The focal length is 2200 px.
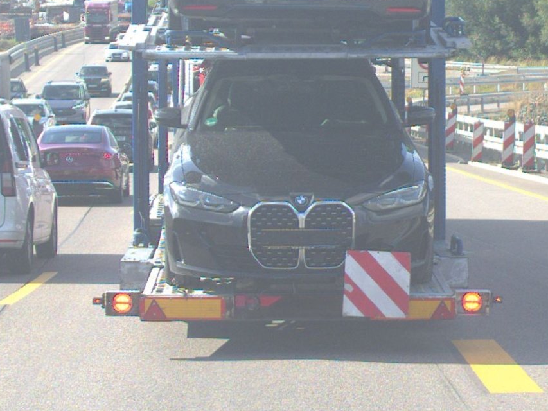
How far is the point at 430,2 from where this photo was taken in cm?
1477

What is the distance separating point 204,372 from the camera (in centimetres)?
1402

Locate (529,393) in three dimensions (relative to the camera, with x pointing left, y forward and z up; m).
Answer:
(-1.46, 12.59, -1.07)

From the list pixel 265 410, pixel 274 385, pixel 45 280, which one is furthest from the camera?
pixel 45 280

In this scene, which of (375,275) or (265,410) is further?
(375,275)

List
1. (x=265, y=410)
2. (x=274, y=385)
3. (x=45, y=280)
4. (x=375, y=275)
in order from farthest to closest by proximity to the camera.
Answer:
(x=45, y=280)
(x=375, y=275)
(x=274, y=385)
(x=265, y=410)

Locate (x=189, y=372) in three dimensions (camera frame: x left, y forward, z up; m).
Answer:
(0.53, 13.99, -1.05)

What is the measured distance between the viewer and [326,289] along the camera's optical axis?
15872 millimetres

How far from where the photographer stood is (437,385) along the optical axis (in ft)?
43.0

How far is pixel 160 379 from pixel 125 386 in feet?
2.18

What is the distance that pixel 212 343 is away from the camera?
1528cm

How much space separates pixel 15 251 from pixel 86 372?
28.1ft

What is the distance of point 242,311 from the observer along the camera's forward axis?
14.1m

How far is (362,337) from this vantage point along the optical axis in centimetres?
1601

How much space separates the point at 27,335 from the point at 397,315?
11.6 feet

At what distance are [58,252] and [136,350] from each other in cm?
1023

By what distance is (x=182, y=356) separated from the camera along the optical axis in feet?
48.0

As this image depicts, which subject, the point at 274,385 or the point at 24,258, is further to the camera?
the point at 24,258

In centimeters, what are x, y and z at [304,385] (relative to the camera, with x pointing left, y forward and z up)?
(-18, 1309, -106)

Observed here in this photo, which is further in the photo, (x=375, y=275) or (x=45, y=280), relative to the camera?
(x=45, y=280)

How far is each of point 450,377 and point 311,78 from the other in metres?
3.16

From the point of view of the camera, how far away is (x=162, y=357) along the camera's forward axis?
14565 millimetres

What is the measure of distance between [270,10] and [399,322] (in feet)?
7.45
